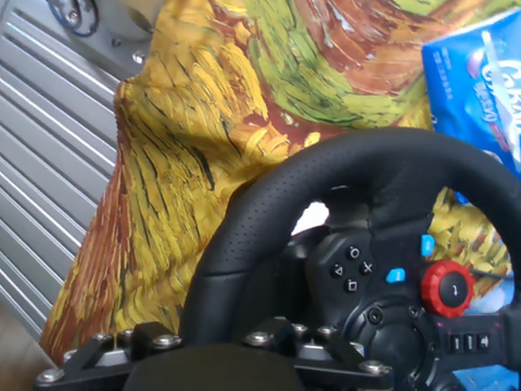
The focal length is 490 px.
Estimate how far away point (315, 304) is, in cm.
31.4
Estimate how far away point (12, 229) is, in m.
0.77
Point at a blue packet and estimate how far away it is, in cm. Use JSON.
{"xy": [493, 64], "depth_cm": 39.7}
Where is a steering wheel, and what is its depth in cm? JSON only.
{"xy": [398, 163], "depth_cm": 30.0}
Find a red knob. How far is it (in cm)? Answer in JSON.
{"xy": [447, 280], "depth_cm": 31.9}
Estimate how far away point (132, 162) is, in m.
0.63
